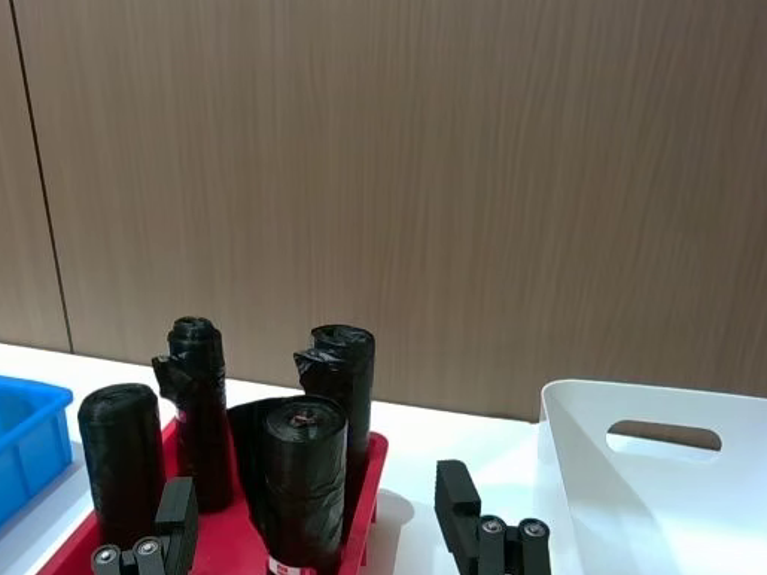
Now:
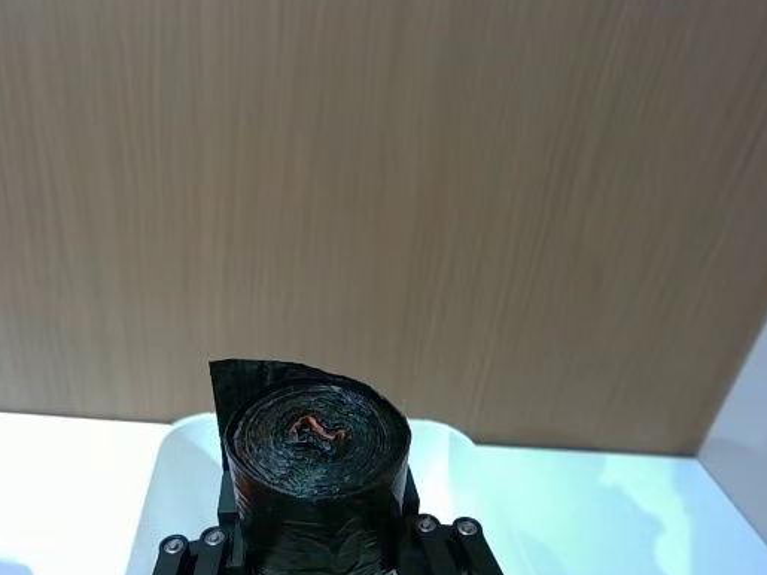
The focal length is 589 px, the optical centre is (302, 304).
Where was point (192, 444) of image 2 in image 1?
[562, 401]
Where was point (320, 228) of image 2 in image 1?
[651, 241]
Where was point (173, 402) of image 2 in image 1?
[492, 396]
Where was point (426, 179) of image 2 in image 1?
[761, 196]
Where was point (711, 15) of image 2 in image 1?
out of view
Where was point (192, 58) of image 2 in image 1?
[555, 106]
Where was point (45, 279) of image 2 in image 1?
[403, 283]
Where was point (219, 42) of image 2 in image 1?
[579, 92]
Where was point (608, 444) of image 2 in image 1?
out of view
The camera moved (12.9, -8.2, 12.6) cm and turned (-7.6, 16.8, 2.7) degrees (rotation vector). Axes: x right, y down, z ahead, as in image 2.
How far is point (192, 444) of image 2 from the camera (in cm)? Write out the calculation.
In image 1: (562, 401)
Lens distortion: small
Corrected for the turn = (562, 401) rotated by (7.6, -16.8, -2.7) degrees = (375, 310)
Shift in x = 375 - 192 = 183 px
Pixels from centre = 375 - 302 = 73 px
Depth = (focal length * move right - pixels from centre * move ahead) / shift = (589 * 12.9 - 73 * 12.6) / 183 = (7598.1 - 919.8) / 183 = 6678.3 / 183 = 36.5 cm
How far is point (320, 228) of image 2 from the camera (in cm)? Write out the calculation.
In image 1: (651, 241)
Lens distortion: small
Corrected for the turn = (651, 241) rotated by (7.6, -16.8, -2.7) degrees = (448, 161)
Shift in x = 448 - 320 = 128 px
Pixels from centre = 448 - 302 = 146 px
Depth = (focal length * move right - pixels from centre * move ahead) / shift = (589 * 12.9 - 146 * 12.6) / 128 = (7598.1 - 1839.6) / 128 = 5758.5 / 128 = 45.0 cm
